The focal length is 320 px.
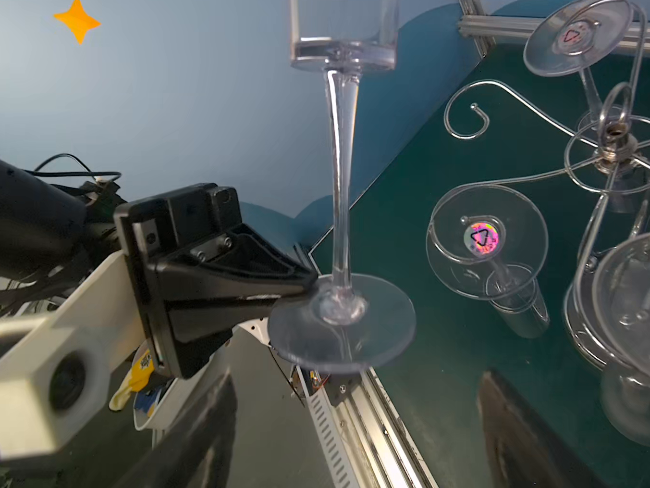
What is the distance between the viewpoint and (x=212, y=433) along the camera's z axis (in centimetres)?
8.9

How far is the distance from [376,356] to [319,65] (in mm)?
109

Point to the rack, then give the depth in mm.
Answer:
[618,151], 184 mm

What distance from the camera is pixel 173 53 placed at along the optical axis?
59.9 cm

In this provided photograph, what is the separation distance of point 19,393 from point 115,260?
7.3cm

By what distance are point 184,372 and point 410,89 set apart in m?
0.811

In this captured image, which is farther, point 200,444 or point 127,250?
point 127,250

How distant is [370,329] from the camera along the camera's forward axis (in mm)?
141

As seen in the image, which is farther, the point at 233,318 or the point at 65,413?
the point at 233,318

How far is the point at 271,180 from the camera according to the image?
2.640 ft

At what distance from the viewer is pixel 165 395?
0.877m

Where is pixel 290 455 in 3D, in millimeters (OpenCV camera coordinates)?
(-57, 353, 645)

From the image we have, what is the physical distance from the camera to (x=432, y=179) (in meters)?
0.706

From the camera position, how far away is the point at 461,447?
46.9 cm

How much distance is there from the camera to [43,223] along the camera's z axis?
21.5cm

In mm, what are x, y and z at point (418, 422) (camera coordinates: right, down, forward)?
(146, 252, 520)

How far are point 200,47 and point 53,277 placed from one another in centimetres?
52.8

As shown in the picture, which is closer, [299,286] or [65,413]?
[65,413]
